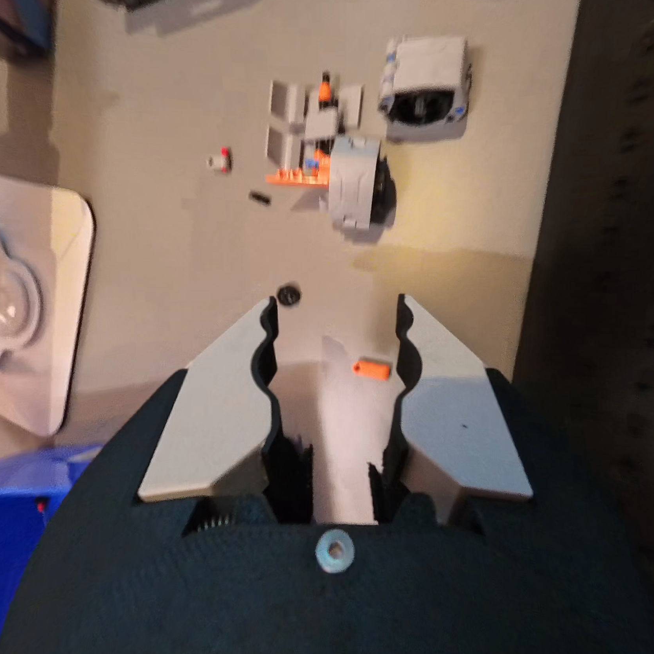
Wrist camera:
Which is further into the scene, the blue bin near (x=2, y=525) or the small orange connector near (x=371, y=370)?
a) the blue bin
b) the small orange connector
a
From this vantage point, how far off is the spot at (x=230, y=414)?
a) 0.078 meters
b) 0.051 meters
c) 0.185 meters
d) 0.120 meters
a
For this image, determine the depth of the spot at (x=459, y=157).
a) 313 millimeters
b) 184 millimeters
b
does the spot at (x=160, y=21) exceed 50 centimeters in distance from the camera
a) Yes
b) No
b
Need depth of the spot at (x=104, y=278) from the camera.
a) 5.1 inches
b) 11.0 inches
b
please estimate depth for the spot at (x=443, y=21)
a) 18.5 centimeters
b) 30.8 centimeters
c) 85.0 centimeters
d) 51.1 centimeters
a
